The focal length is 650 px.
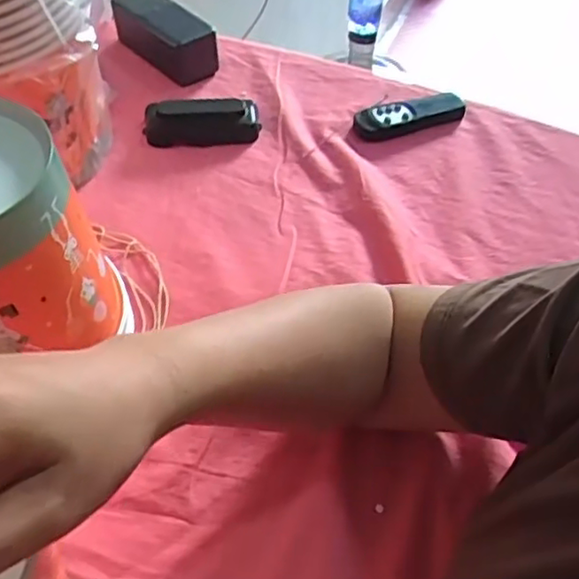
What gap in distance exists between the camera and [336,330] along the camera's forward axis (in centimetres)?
34.8

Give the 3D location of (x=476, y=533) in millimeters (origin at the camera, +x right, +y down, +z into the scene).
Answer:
(92, 120, 317)

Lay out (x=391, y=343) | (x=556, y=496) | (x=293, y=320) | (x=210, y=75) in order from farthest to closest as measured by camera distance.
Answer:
(x=210, y=75), (x=391, y=343), (x=293, y=320), (x=556, y=496)

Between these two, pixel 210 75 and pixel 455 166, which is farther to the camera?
pixel 210 75

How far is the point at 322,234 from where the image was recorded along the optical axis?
54.1 centimetres

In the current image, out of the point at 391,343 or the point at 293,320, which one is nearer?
the point at 293,320

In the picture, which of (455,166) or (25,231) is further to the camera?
(455,166)

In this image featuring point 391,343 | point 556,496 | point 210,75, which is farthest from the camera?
point 210,75

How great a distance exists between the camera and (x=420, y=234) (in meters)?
0.553

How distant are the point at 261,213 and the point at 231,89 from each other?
19.3 centimetres

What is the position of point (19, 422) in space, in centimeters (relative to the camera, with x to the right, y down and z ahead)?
(-7.9, 3.9, 19.1)

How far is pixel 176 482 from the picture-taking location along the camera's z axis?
0.402 m

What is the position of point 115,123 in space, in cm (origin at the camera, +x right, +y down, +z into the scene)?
(-16.9, -16.1, 63.4)

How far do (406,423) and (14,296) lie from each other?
241 millimetres

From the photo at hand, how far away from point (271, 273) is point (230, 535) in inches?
8.07

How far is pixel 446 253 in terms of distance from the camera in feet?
1.762

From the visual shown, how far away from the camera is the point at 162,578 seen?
1.203 ft

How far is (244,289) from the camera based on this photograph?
0.492 metres

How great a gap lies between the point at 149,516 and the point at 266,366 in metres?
0.150

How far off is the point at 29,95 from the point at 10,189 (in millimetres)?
176

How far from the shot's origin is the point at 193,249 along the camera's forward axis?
0.535m

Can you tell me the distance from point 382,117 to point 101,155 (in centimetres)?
27.2

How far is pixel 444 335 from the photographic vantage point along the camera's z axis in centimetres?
34.6
